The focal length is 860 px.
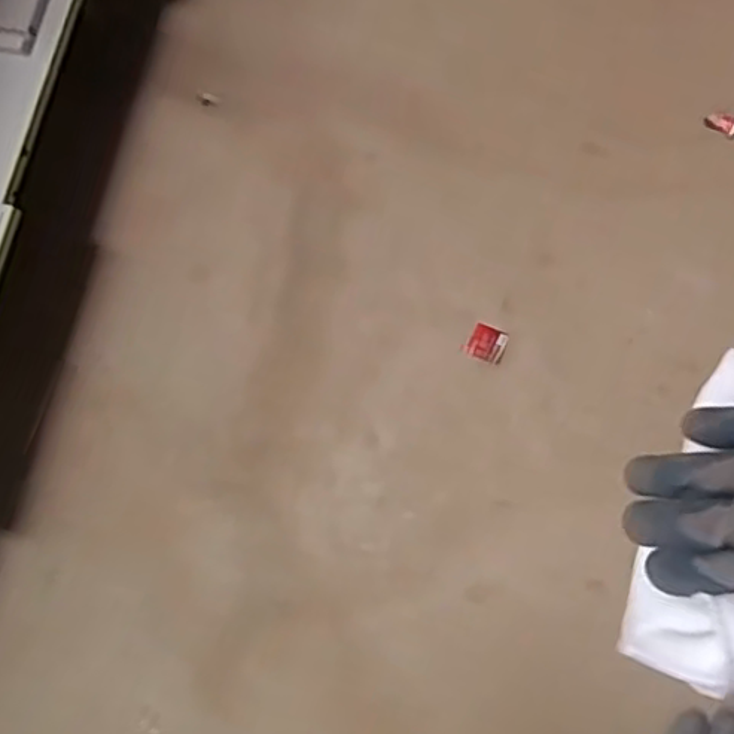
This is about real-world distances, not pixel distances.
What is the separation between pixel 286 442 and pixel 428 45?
2.229ft

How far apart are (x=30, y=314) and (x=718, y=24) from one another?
1133 millimetres

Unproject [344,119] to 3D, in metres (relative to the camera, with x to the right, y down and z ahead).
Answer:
(-0.025, -0.392, 1.419)

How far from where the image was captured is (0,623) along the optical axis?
4.292 ft

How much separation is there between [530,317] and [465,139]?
0.320 m

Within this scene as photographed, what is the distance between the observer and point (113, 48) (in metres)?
1.577

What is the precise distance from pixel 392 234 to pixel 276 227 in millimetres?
172

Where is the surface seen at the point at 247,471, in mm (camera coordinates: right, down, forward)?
(-159, 150, 1288)

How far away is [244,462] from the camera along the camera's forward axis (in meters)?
1.293

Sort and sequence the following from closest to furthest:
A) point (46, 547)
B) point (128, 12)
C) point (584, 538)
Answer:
point (584, 538)
point (46, 547)
point (128, 12)

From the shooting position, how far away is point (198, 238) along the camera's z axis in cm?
137.0

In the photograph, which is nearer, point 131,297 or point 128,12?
point 131,297

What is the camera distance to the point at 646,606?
1.205 feet

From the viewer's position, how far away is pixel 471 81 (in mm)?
1382

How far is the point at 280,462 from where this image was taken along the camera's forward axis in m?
1.274

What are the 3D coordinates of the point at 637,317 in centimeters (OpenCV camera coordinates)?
(38.7, -7.1, 118.0)

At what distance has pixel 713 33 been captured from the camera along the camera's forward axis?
1284 millimetres

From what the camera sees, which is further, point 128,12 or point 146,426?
point 128,12

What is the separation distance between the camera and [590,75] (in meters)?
1.324

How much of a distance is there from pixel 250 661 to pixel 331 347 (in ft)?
1.455

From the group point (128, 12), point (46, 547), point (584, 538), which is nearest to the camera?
point (584, 538)

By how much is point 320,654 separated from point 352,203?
2.158ft

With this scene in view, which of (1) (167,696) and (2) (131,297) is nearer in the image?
(1) (167,696)
